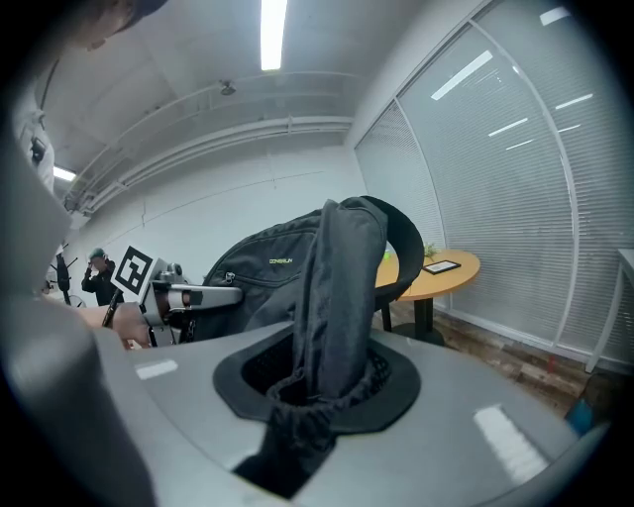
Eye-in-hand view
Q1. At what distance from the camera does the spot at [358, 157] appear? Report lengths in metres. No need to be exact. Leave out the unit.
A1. 2.1

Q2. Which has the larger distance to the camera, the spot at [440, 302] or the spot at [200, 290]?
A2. spot at [440, 302]

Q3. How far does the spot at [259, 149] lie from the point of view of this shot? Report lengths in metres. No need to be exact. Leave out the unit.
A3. 2.1

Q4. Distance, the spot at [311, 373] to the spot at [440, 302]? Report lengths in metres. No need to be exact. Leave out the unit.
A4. 1.9

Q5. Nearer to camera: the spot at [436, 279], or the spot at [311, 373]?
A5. spot at [311, 373]

